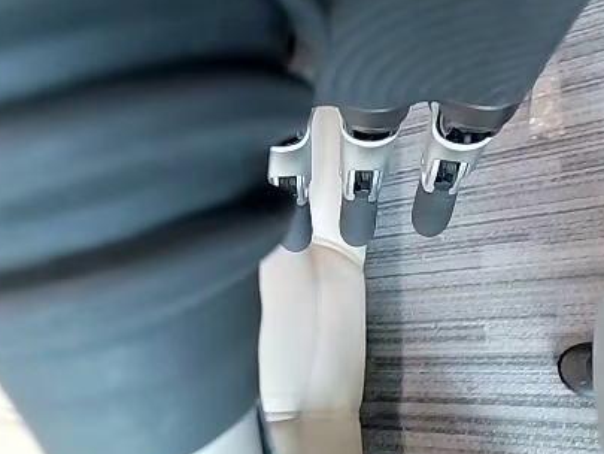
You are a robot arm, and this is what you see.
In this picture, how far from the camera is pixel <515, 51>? Its depth is about 0.081 m.
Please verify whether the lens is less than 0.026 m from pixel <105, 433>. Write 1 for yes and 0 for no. 0
